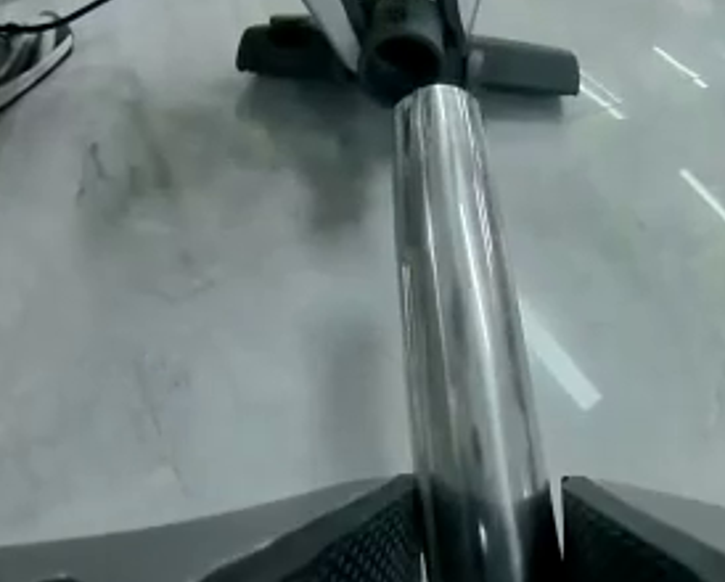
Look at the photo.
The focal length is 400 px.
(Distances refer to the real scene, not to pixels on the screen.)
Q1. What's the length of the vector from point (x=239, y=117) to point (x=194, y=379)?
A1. About 19.3 centimeters

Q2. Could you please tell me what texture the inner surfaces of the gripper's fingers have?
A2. They have a fine, grid-like mesh texture.

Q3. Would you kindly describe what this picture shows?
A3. A shiny metal tube is between the dark fingers of a gripper, with its far end at the round opening of a wide dark piece resembling a vacuum floor head on a glossy grey floor, and part of a shoe is visible at the upper left.

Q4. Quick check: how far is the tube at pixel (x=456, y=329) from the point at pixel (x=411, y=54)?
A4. About 15.4 centimeters

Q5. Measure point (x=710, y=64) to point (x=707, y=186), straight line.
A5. About 26.5 centimeters

